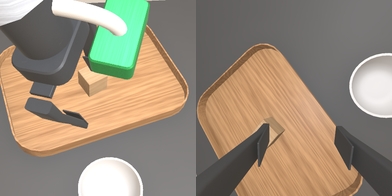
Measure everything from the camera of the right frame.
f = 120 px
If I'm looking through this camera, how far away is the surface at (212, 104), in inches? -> ~10.3 inches
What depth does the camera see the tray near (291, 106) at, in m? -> ~0.213 meters
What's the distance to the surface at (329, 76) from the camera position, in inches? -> ~7.9 inches
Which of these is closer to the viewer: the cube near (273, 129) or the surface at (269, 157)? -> The cube near (273, 129)
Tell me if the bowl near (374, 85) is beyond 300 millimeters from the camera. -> Nope
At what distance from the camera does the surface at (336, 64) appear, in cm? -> ~19.8 centimeters
